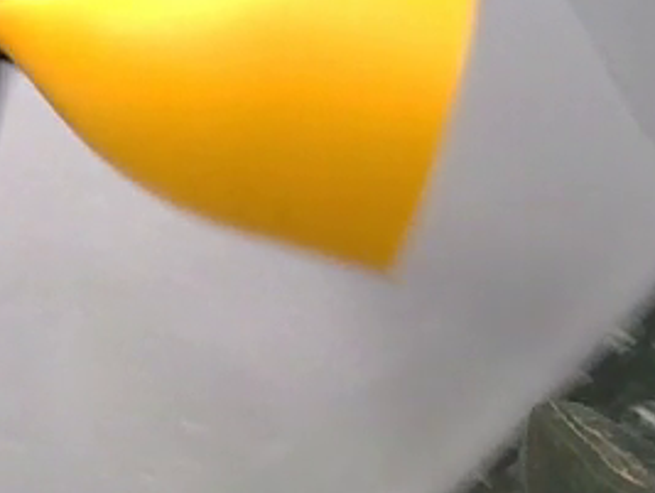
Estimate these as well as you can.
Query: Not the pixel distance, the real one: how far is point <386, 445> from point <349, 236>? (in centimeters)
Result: 67.5cm
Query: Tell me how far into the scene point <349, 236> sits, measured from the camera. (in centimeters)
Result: 22.9cm
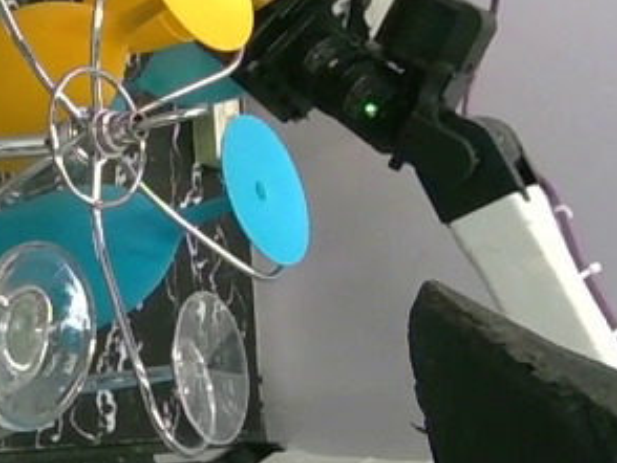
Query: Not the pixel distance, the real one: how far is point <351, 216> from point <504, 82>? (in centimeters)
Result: 23.2cm
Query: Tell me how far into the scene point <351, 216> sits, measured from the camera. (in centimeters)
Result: 102.1cm
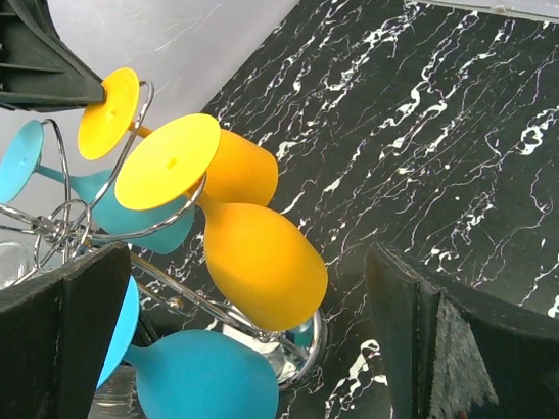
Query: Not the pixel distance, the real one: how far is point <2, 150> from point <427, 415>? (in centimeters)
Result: 78.1cm
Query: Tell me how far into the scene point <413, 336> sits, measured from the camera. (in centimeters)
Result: 10.6cm
